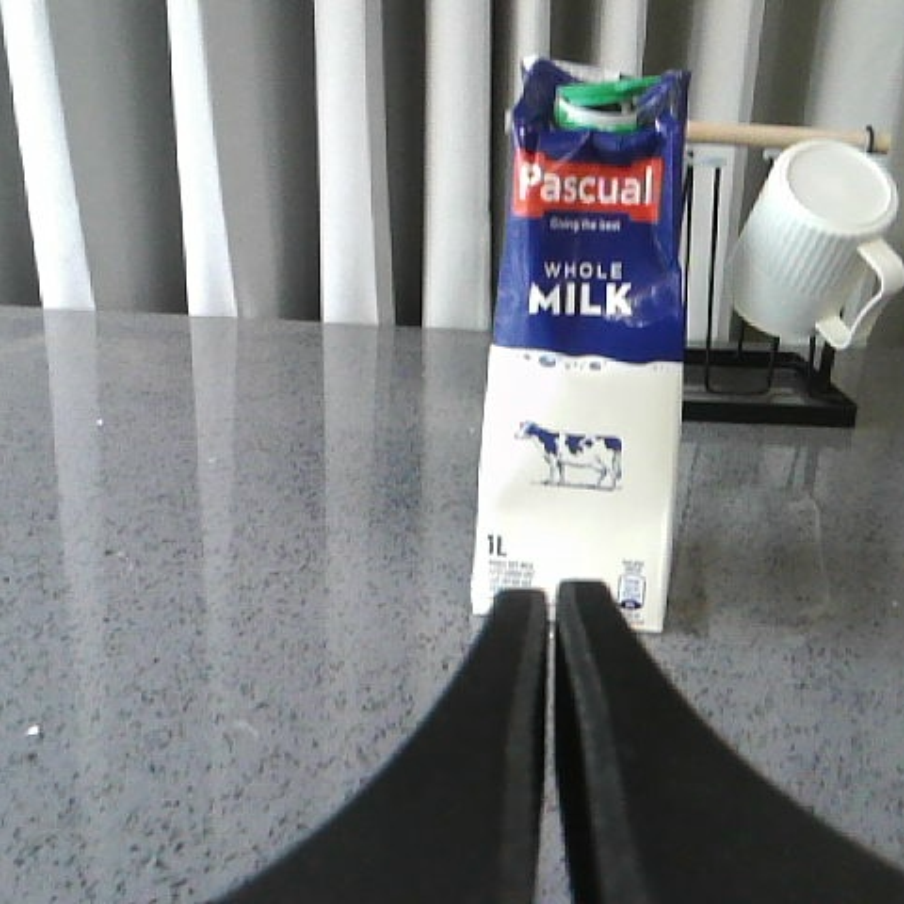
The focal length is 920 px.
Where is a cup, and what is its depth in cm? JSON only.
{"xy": [807, 249], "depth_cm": 53.9}
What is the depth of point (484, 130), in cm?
72.3
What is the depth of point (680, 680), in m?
0.327
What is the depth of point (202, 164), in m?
0.712
